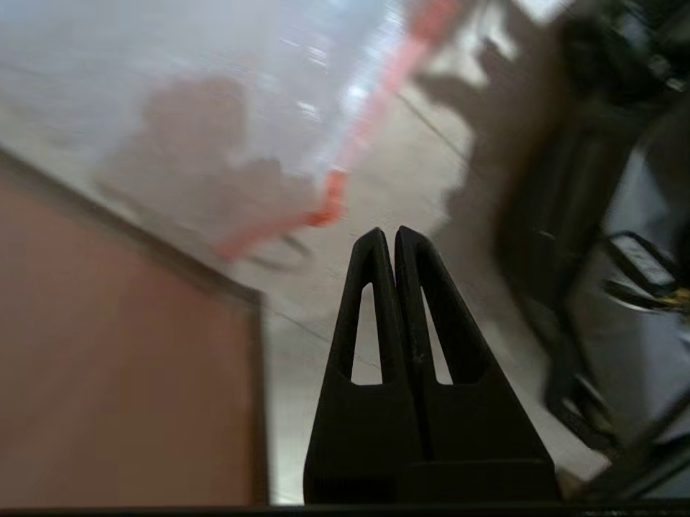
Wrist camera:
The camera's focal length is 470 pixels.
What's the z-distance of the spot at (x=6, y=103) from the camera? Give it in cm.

Its depth is about 44.4 cm.

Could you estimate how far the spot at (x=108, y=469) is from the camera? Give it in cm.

Maybe 29.6 cm.

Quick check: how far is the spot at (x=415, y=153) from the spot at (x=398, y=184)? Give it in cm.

~4.2 cm

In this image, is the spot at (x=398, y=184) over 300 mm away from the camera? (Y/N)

Y

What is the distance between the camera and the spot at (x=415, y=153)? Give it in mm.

About 570 mm from the camera.

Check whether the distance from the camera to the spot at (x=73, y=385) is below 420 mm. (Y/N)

Y

